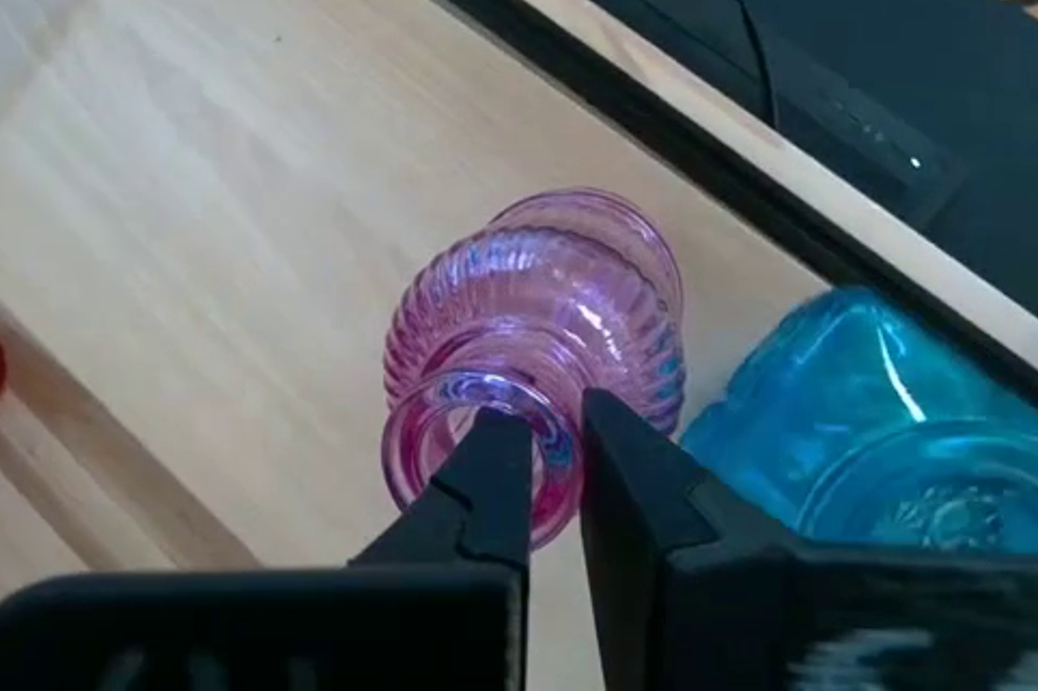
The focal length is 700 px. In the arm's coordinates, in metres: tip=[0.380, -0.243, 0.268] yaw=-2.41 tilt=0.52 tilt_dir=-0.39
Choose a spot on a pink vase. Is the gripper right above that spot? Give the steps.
Pink vase: pixel (532, 356)
Where the gripper would land: (606, 401)
Gap right in the picture ≈ -0.003 m
Gap up in the picture ≈ 0.010 m
Picture right, in the arm's axes = (cos(yaw), sin(yaw)) = (cos(-2.41), sin(-2.41)) = (-0.744, -0.668)
Picture up, in the arm's axes = (-sin(yaw), cos(yaw)) = (0.668, -0.744)
Move = gap right × picture right + gap up × picture up = -0.003 × (-0.744, -0.668) + 0.010 × (0.668, -0.744) = (0.009, -0.005) m
New position = tip + move = (0.380, -0.243) + (0.009, -0.005) = (0.389, -0.248) m
Length of the move = √(0.009² + (-0.005)²) = 0.010 m
Lined up (within 0.02 m)? 0.010 < 0.02, so yes
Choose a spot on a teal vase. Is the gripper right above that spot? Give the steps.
Teal vase: pixel (890, 422)
Where the gripper would land: (606, 401)
Gap right in the picture ≈ 0.055 m
Gap up in the picture ≈ 0.000 m
Picture right, in the arm's axes = (cos(yaw), sin(yaw)) = (cos(-2.41), sin(-2.41)) = (-0.744, -0.668)
Picture up, in the arm's axes = (-sin(yaw), cos(yaw)) = (0.668, -0.744)
Move = gap right × picture right + gap up × picture up = 0.055 × (-0.744, -0.668) + 0.000 × (0.668, -0.744) = (-0.041, -0.037) m
New position = tip + move = (0.380, -0.243) + (-0.041, -0.037) = (0.339, -0.280) m
Length of the move = √((-0.041)² + (-0.037)²) = 0.055 m
Lined up (within 0.02 m)? 0.055 ≥ 0.02, so no
